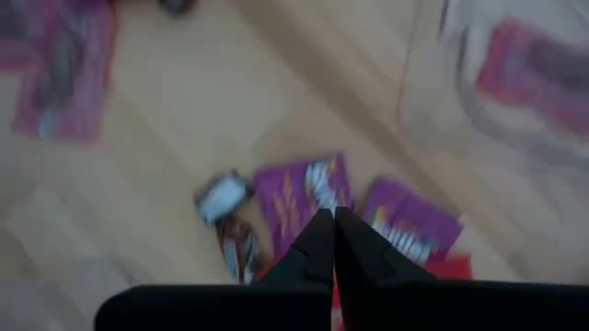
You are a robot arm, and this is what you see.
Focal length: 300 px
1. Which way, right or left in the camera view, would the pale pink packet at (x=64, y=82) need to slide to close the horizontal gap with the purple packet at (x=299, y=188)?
Right
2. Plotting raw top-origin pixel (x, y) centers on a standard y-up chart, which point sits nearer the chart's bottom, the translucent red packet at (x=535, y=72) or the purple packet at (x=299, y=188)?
The translucent red packet
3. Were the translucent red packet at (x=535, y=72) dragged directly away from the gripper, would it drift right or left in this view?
Right
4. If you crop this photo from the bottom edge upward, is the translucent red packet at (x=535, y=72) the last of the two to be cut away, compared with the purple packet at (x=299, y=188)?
Yes
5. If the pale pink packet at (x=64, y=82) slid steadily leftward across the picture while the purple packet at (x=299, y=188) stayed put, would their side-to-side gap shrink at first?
No
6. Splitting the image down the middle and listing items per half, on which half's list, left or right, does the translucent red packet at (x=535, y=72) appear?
Right
